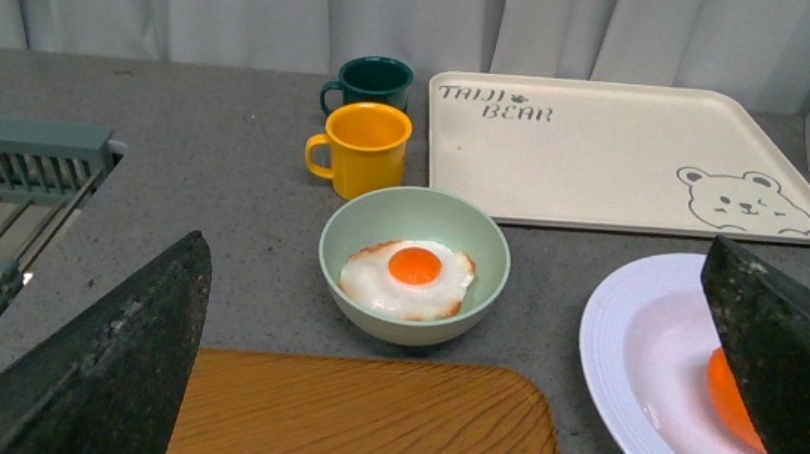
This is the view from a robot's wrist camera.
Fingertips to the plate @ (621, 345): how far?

0.343 m

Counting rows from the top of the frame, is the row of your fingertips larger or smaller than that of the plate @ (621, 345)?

smaller

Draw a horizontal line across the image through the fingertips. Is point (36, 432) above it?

no

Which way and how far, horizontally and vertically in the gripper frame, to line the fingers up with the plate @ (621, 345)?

right 0.140 m, then down 0.245 m

